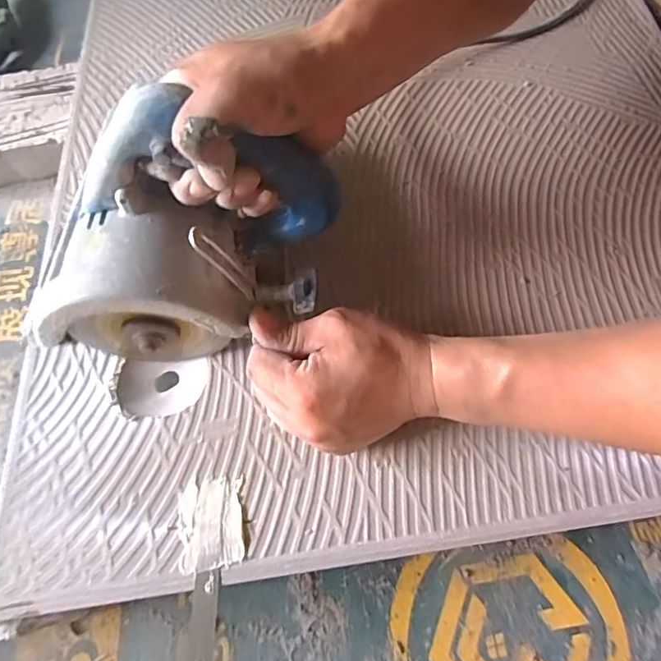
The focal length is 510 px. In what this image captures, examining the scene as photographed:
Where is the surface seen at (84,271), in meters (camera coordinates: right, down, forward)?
(-0.133, -0.035, 0.296)

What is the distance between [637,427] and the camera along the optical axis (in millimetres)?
251

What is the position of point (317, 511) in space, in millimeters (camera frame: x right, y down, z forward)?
(-5, 113, 344)

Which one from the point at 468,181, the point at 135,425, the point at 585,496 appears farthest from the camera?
the point at 468,181

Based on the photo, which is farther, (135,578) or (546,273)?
(546,273)

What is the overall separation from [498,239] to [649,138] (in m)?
0.187

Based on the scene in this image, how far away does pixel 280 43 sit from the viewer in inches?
9.91

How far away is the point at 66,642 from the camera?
386 millimetres

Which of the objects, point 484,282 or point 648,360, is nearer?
point 648,360

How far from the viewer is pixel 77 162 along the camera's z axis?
0.456 metres

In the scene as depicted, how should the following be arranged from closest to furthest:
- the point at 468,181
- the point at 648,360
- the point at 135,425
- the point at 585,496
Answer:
1. the point at 648,360
2. the point at 585,496
3. the point at 135,425
4. the point at 468,181

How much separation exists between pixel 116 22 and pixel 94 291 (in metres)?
0.386

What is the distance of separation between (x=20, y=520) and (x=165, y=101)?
27.7cm

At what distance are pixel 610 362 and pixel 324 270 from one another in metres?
0.224

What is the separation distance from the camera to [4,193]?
51.9cm

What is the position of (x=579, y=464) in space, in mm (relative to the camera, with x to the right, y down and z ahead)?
(169, 88, 337)

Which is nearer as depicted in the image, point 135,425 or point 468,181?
point 135,425

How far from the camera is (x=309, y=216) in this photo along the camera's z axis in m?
0.320

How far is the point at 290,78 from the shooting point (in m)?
0.243

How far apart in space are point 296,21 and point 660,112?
14.90 inches

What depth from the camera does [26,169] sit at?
508 mm

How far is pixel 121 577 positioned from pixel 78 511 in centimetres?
5.1

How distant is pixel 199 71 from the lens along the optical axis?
0.253 m
